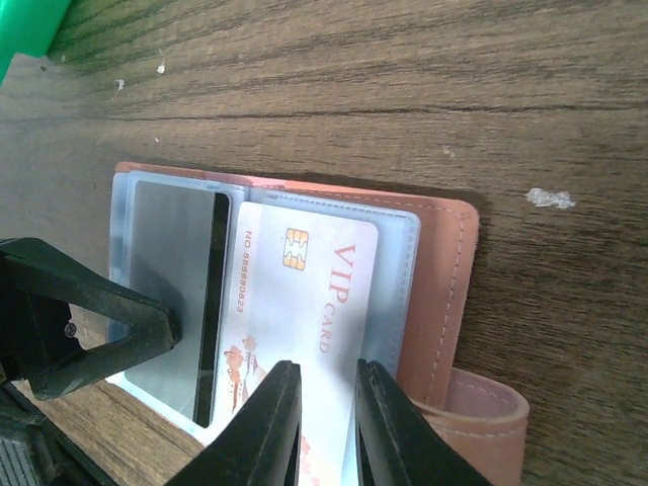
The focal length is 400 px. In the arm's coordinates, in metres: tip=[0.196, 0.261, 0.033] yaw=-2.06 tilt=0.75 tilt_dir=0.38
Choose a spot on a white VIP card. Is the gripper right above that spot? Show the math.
White VIP card: pixel (296, 308)
Going straight down, the gripper lands at: (352, 374)
Gap right in the picture ≈ -0.019 m
Gap up in the picture ≈ 0.016 m
Picture right, in the arm's axes = (cos(yaw), sin(yaw)) = (cos(-2.06), sin(-2.06)) = (-0.470, -0.883)
Picture up, in the arm's axes = (-sin(yaw), cos(yaw)) = (0.883, -0.470)
Move = gap right · picture right + gap up · picture up = -0.019 · (-0.470, -0.883) + 0.016 · (0.883, -0.470) = (0.023, 0.009) m
Goal = tip + move = (0.196, 0.261) + (0.023, 0.009) = (0.219, 0.270) m
Length of the move = √(0.023² + 0.009²) = 0.025 m
Lined up (within 0.02 m)? 0.025 ≥ 0.02, so no
